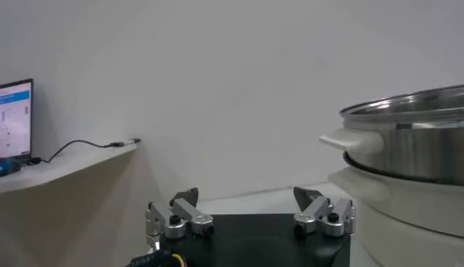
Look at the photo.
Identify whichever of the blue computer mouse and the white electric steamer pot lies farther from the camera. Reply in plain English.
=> That would be the blue computer mouse.
